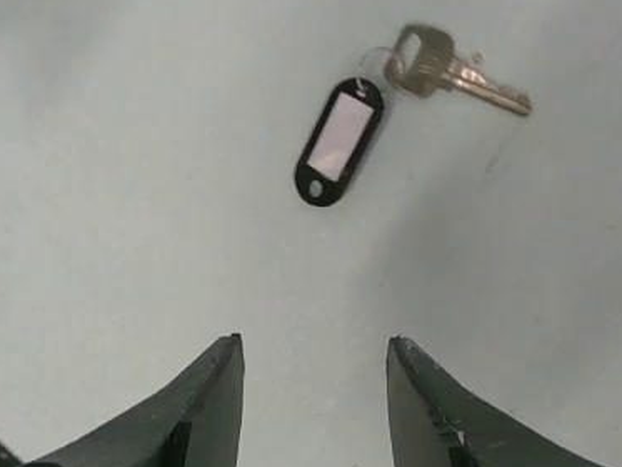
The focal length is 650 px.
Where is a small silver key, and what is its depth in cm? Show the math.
Pixel: (436, 69)
Endpoints: (393, 47), (530, 109)
Apparent size = sqrt((530 - 393)^2 + (109 - 47)^2) = 150 px
True size: about 5.2 cm
Distance from the camera = focal length * true size / apparent size = 650 * 5.2 / 150 = 22.5 cm
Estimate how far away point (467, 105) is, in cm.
22.6
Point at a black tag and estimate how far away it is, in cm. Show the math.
Pixel: (354, 110)
Endpoints: (308, 203), (369, 82)
Apparent size = sqrt((369 - 308)^2 + (203 - 82)^2) = 136 px
True size: about 4.8 cm
Distance from the camera = focal length * true size / apparent size = 650 * 4.8 / 136 = 22.9 cm
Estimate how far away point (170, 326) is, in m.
0.264
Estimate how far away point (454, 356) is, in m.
0.237
